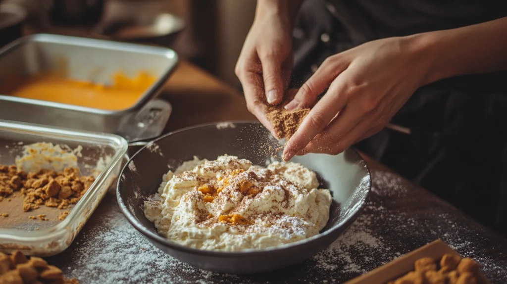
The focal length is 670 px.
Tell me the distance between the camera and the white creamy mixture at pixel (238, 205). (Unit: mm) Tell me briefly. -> 619 mm from the camera.
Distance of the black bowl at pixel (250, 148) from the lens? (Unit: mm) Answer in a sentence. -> It's roughly 709 mm from the lens.
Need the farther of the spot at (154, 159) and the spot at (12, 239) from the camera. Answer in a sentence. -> I think the spot at (154, 159).
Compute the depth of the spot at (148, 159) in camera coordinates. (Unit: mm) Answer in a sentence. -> It's 682 mm away.
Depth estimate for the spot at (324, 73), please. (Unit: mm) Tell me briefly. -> 638 mm or so.
